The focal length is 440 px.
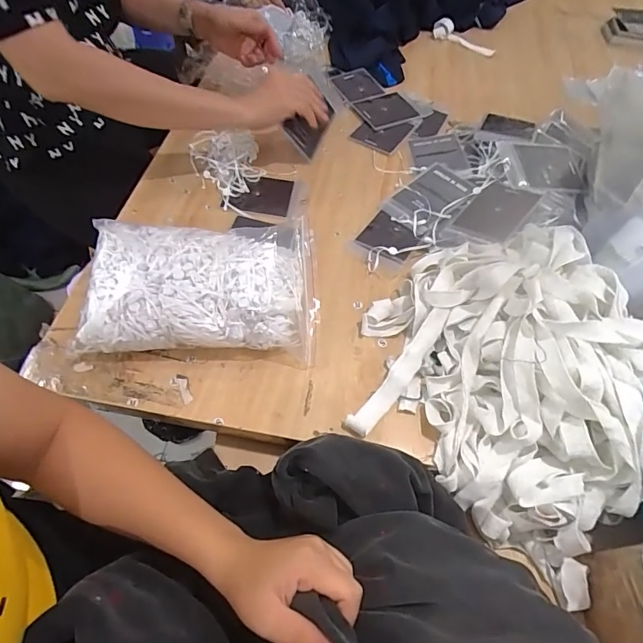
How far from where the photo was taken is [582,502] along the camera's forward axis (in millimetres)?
430

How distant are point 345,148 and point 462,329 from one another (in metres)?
0.408

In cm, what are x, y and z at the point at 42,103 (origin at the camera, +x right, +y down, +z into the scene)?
(-39.7, -31.1, 62.7)

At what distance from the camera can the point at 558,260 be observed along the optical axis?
0.474 m

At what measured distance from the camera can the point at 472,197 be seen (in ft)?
2.134

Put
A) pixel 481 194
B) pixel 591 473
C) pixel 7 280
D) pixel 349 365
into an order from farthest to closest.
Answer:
1. pixel 7 280
2. pixel 481 194
3. pixel 349 365
4. pixel 591 473

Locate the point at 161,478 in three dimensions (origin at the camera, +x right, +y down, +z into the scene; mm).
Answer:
(-141, 139, 388)

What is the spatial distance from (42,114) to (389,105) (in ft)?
1.885

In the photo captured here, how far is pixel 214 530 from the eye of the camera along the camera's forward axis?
36.6cm

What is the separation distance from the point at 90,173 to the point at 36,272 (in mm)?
1063

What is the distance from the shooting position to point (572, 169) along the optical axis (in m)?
0.675

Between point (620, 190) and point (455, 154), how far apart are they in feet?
0.839

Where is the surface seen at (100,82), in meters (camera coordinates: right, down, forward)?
(-0.259, -0.281, 0.516)

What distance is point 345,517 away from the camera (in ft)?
1.300

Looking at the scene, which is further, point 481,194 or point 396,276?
point 481,194

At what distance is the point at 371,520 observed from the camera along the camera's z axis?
1.280 ft

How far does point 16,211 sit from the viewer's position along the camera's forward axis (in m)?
1.343

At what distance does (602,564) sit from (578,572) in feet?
0.088

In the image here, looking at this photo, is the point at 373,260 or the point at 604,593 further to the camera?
the point at 373,260

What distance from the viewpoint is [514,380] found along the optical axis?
1.433ft

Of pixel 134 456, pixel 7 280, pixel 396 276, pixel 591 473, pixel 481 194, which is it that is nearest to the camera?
pixel 134 456

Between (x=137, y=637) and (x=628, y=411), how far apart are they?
0.446 m

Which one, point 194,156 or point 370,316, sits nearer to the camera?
point 370,316
